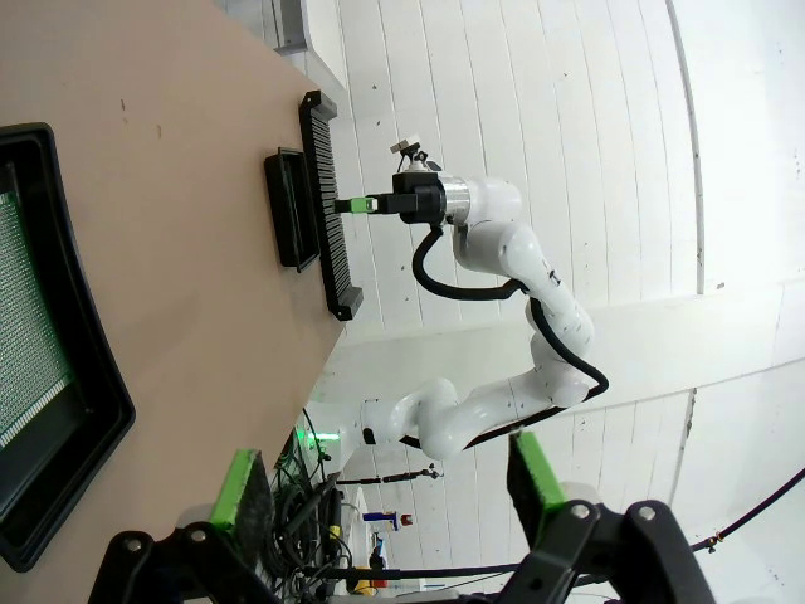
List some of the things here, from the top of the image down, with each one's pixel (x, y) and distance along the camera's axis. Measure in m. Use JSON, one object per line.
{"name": "black ribbed rack", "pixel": [316, 110], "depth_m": 0.853}
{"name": "small black tray", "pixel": [286, 171], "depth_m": 0.672}
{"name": "small black tray", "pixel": [45, 469], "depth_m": 0.187}

